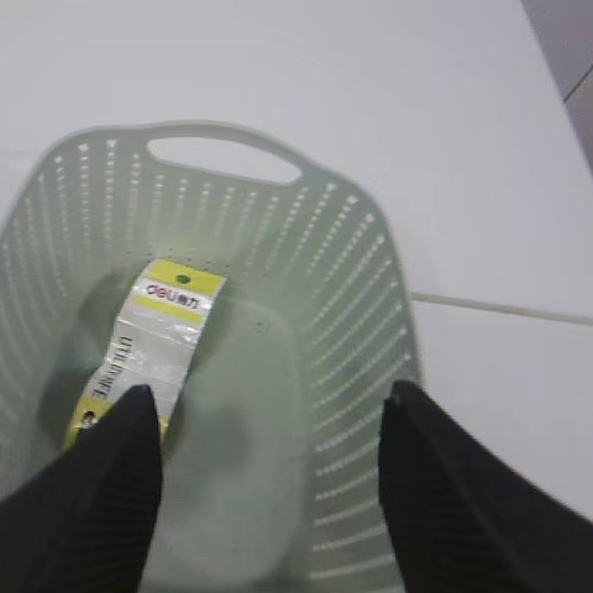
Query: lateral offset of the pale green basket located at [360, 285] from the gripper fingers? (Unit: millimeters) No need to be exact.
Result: Right 42 mm
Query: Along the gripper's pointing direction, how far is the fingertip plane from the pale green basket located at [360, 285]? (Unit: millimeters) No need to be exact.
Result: 136 mm
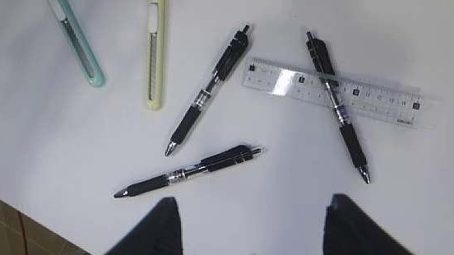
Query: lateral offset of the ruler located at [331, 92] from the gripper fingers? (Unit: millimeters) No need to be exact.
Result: Right 77 mm
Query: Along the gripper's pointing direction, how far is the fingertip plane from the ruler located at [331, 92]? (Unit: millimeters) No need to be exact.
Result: 241 mm
